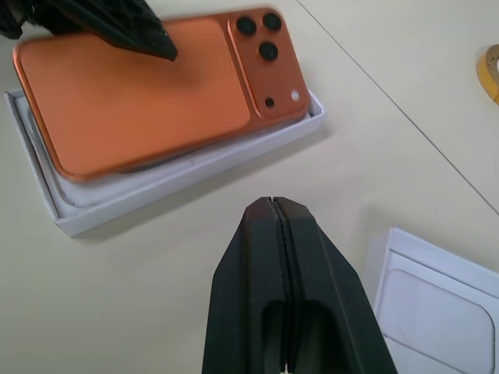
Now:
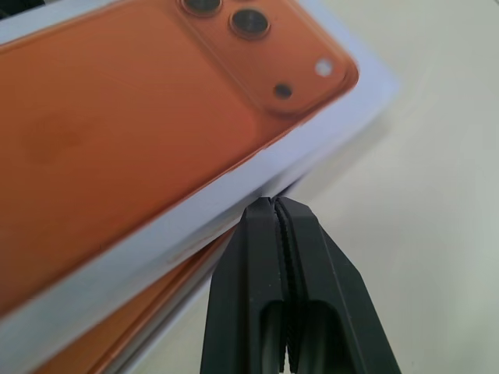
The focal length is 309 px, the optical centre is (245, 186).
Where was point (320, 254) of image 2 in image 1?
on the gripper
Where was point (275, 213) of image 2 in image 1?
on the gripper
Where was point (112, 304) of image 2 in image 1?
out of view
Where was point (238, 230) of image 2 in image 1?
on the gripper
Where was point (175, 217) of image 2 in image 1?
out of view
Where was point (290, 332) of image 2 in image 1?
on the gripper
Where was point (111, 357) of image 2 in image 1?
out of view
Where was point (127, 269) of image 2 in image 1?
out of view
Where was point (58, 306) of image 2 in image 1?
out of view
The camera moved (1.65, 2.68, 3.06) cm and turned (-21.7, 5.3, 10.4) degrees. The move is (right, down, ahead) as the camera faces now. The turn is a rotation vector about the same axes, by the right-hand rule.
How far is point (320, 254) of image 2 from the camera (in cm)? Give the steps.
Match in image 1: it moves with the camera, so can't triangulate
Depth: about 6.6 cm
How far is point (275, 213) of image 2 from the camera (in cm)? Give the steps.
Match in image 1: it moves with the camera, so can't triangulate
Depth: about 8.3 cm
